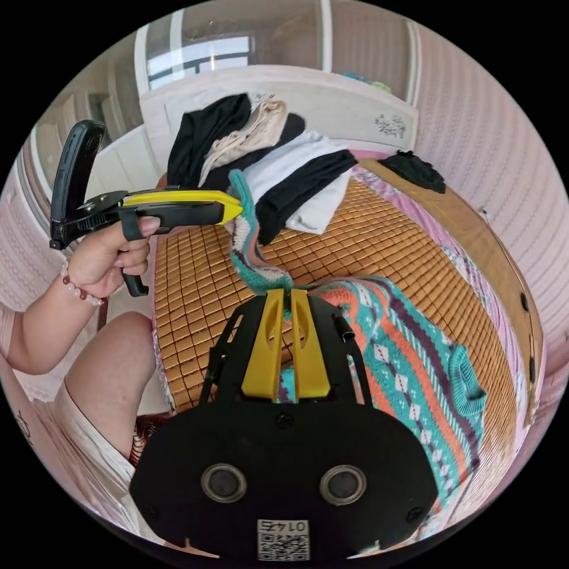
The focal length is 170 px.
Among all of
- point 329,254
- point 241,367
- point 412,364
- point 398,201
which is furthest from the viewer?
point 398,201

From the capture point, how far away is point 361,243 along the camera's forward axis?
15.00 inches

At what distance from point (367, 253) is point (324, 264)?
117 millimetres

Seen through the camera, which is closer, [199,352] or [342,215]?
[199,352]

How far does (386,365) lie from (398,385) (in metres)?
0.045

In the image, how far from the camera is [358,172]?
67.7 centimetres

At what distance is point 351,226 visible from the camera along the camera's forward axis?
416 millimetres

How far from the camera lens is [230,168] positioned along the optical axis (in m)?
0.317

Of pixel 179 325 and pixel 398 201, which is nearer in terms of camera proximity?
pixel 179 325

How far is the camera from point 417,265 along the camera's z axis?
0.353 meters

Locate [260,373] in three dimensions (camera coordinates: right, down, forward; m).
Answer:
(-0.010, 0.035, 0.065)

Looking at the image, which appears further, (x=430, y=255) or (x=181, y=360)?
(x=430, y=255)

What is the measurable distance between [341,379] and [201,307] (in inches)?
12.49

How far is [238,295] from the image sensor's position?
12.68 inches

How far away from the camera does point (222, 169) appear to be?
0.324 metres

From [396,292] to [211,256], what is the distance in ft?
1.398

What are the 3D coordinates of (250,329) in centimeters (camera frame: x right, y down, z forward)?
(-1.8, 2.0, 8.5)

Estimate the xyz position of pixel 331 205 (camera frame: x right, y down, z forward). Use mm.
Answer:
(119, -221, 389)

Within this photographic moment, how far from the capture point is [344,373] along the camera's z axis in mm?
63

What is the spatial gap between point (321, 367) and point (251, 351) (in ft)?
0.107

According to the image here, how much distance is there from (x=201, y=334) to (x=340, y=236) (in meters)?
0.385

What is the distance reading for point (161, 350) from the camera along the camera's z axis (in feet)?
0.890

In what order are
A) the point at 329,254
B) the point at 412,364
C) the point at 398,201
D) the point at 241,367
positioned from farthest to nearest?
1. the point at 398,201
2. the point at 329,254
3. the point at 412,364
4. the point at 241,367
